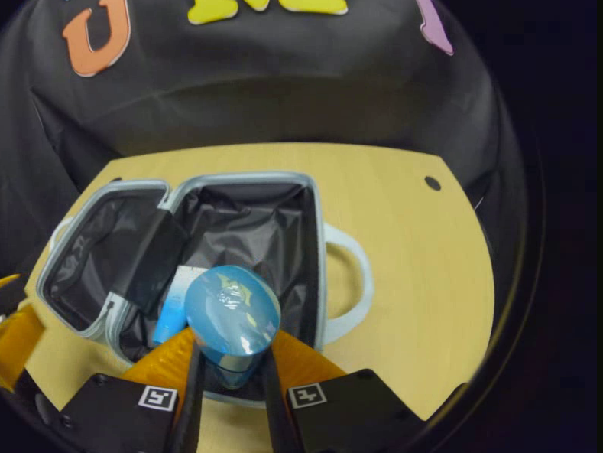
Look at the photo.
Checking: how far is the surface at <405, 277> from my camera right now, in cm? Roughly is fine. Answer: 35 cm
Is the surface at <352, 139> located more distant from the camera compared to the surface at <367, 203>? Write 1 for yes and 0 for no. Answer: 1
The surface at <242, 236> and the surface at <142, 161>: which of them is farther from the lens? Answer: the surface at <142, 161>
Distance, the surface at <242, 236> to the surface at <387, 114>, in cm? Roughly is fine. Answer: 50 cm
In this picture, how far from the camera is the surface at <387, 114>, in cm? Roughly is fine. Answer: 53 cm
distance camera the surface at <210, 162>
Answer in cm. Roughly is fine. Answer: 54 cm
